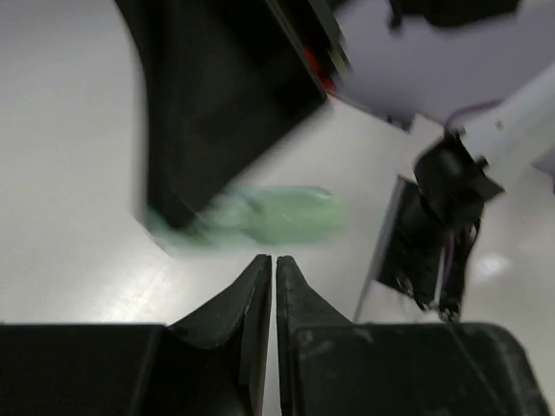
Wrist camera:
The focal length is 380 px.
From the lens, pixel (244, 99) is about 14.7 cm away.
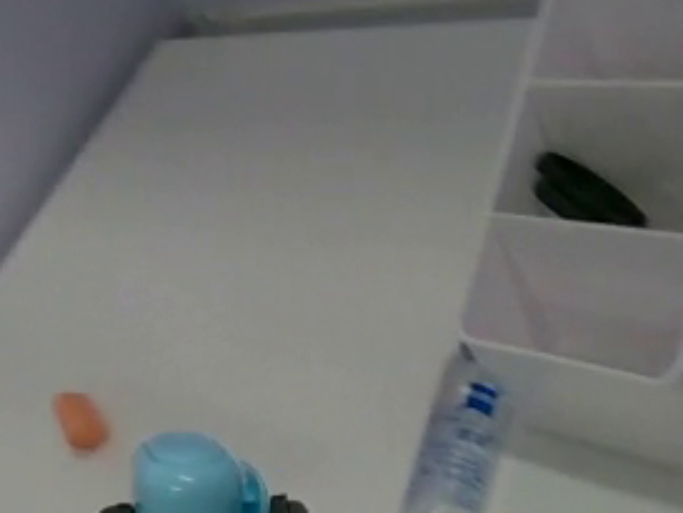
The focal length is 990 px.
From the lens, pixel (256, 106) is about 72.5 cm away.
